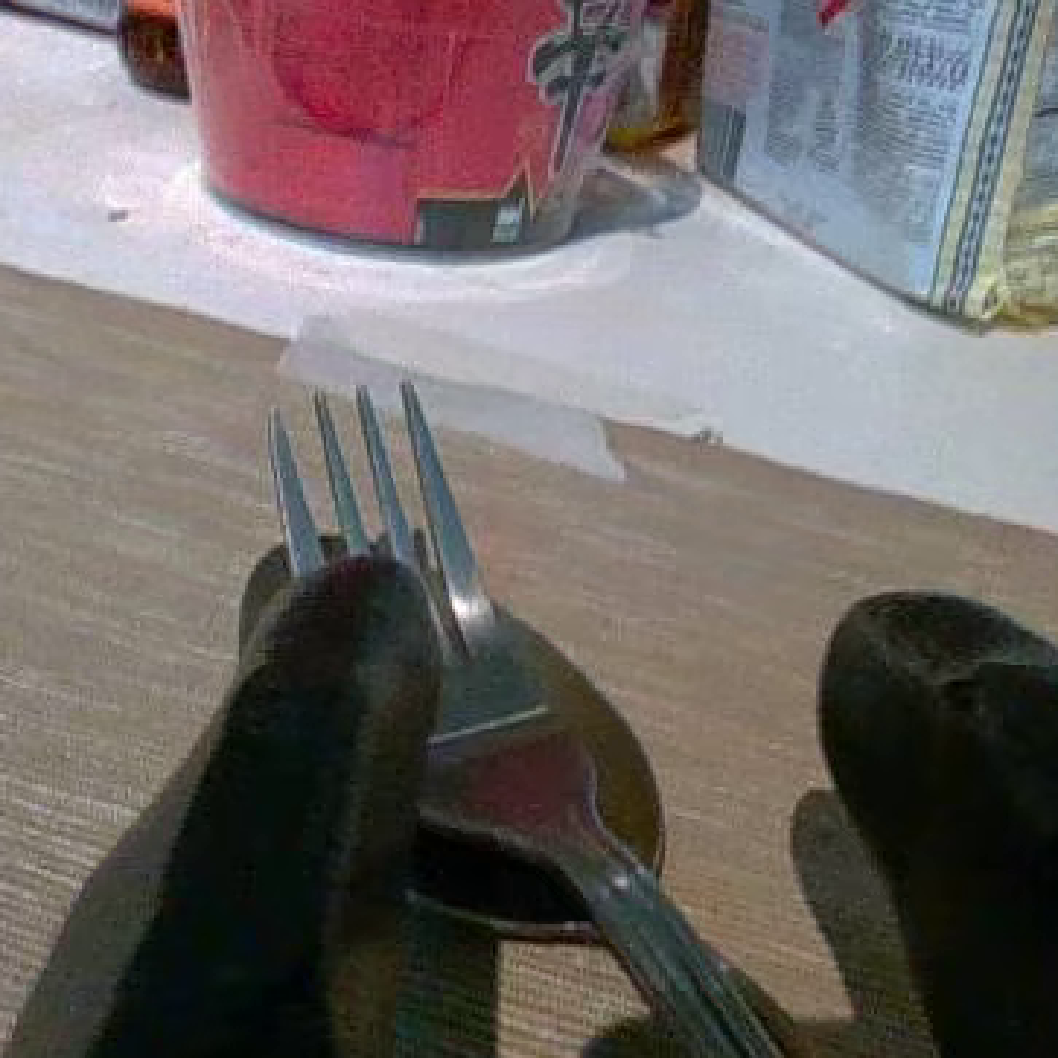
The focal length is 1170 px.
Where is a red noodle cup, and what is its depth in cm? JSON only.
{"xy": [409, 39], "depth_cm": 25.0}
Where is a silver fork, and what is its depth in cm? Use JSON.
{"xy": [514, 776], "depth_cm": 13.2}
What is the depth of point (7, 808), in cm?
12.4
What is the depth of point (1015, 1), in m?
0.255
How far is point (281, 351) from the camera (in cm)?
22.6
